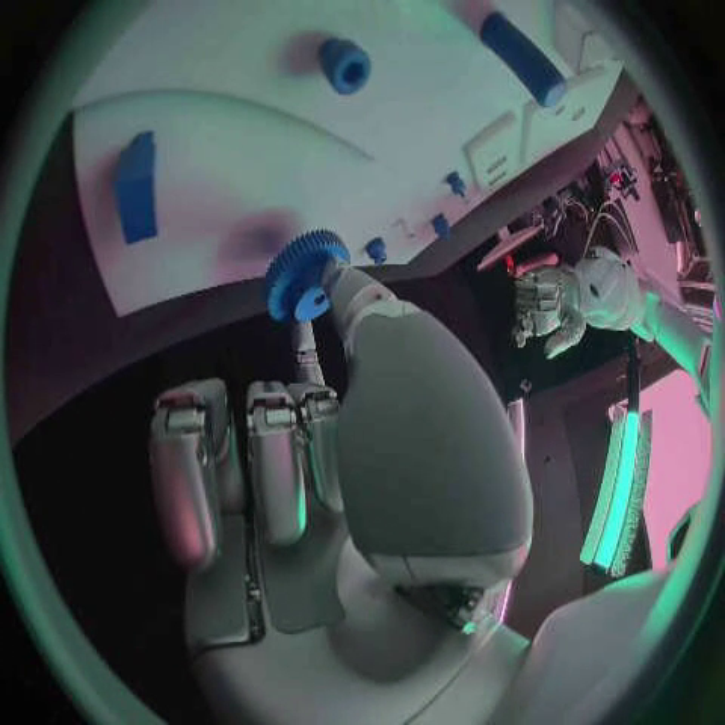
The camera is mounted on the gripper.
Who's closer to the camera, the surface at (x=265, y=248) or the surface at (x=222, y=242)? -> The surface at (x=222, y=242).
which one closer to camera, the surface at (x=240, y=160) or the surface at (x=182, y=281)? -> The surface at (x=240, y=160).
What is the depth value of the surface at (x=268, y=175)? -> ~3.2 in.
